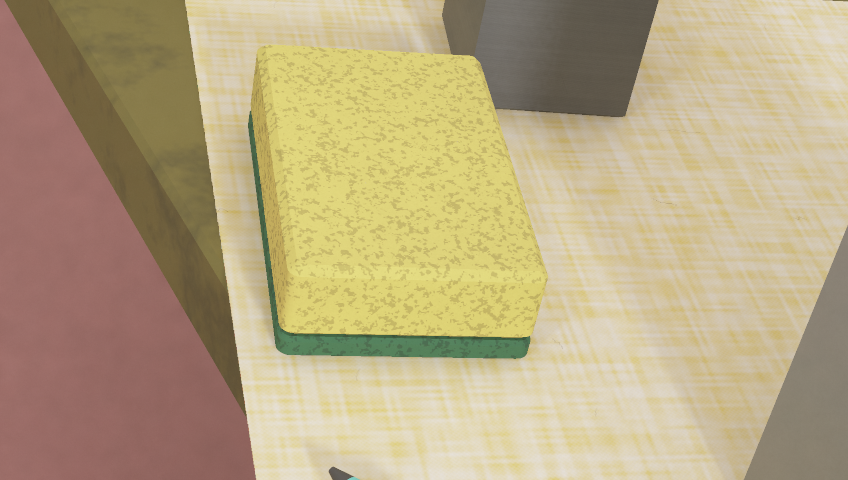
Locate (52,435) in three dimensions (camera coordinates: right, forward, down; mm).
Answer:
(-340, 1557, 179)

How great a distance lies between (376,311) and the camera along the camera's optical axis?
15.41 inches

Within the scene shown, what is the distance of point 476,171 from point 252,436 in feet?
0.298

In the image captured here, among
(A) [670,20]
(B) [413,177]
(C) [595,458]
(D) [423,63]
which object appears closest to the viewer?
(C) [595,458]

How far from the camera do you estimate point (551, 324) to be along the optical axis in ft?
1.384

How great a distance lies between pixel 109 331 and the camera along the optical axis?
5.502 feet

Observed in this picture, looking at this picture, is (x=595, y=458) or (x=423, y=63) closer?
(x=595, y=458)

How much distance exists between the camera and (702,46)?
1.773 ft

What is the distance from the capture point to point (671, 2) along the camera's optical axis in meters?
0.559

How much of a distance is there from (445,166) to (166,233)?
0.079m

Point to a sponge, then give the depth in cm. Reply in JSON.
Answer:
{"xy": [389, 207], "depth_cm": 40.3}

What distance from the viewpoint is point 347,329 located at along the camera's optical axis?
15.50 inches

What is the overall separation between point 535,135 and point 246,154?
85mm

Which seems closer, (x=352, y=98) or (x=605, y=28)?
(x=352, y=98)

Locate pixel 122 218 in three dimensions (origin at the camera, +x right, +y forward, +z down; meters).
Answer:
(-0.322, 1.816, -0.023)

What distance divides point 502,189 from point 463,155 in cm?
1.5

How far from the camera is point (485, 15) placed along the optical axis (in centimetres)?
47.0

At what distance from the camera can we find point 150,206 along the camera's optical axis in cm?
45.4
